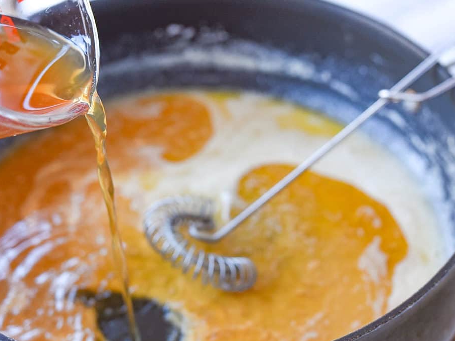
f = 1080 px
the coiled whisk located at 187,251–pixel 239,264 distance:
25 mm.
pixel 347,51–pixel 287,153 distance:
65 mm.
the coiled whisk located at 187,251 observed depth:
507 mm.
